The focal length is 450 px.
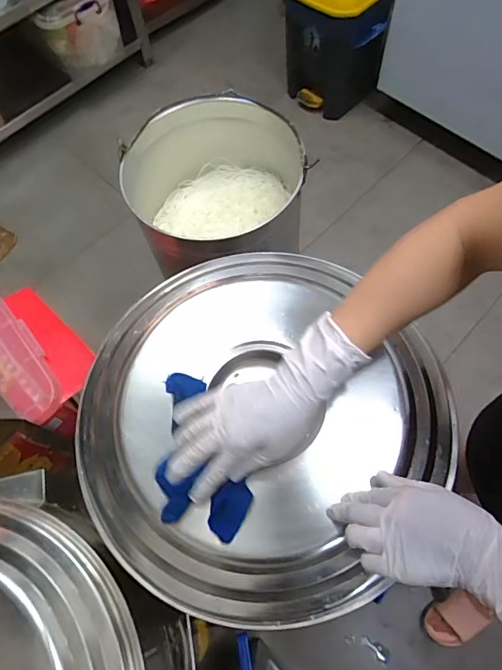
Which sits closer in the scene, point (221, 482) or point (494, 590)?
point (494, 590)

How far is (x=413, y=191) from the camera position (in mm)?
1648

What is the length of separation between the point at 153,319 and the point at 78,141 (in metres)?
1.729

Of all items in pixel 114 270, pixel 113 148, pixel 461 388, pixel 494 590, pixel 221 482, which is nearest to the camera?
pixel 494 590

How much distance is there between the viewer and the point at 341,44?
1.495 metres

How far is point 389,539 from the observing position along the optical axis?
36.6 centimetres

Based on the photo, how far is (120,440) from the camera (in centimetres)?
49.2

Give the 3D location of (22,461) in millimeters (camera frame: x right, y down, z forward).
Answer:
(-442, 244, 860)

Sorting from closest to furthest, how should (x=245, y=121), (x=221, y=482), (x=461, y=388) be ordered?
(x=221, y=482)
(x=245, y=121)
(x=461, y=388)

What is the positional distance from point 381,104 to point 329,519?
1667mm

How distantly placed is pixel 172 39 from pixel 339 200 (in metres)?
1.159

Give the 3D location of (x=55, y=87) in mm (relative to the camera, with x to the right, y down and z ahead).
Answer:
(-835, -1058, 1904)

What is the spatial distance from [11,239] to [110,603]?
166.1cm

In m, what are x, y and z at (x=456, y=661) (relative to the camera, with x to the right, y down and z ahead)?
(0.487, 0.773, 1.056)

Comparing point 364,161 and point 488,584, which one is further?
point 364,161

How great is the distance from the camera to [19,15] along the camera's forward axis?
1588mm

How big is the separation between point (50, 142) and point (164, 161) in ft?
4.338

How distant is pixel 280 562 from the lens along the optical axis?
0.435 m

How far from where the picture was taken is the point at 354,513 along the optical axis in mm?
402

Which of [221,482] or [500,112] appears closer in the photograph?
[221,482]

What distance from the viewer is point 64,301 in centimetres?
157.3

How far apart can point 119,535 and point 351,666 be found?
0.883 meters

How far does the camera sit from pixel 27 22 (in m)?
1.616
